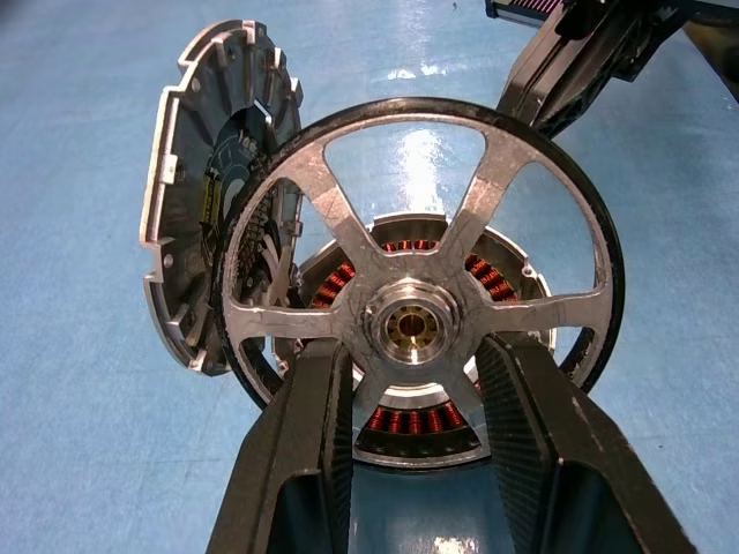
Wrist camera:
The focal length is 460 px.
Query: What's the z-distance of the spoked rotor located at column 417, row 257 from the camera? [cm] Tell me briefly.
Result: I'd say 9.0 centimeters.
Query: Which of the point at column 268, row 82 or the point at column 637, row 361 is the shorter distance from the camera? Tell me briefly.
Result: Looks like the point at column 268, row 82.
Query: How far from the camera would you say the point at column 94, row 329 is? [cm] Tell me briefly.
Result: 21.3 centimeters or so.
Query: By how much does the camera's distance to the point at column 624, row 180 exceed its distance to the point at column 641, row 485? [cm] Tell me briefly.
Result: By about 15.5 centimeters.
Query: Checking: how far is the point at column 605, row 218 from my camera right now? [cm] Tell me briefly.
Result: Maybe 8.7 centimeters.
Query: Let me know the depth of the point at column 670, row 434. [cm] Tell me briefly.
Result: The point at column 670, row 434 sits about 14.6 centimeters away.
